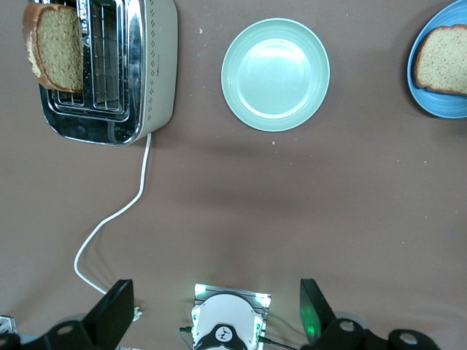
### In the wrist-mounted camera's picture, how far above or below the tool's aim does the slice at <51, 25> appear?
Up 23.3 centimetres

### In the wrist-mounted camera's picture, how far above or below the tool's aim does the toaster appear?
Up 14.6 centimetres

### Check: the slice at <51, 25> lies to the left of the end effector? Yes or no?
Yes

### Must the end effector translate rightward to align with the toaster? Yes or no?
No

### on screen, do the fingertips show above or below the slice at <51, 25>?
Below

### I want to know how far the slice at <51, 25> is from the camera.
Approx. 34.5 centimetres

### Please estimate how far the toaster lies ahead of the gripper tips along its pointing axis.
Approx. 24.6 centimetres

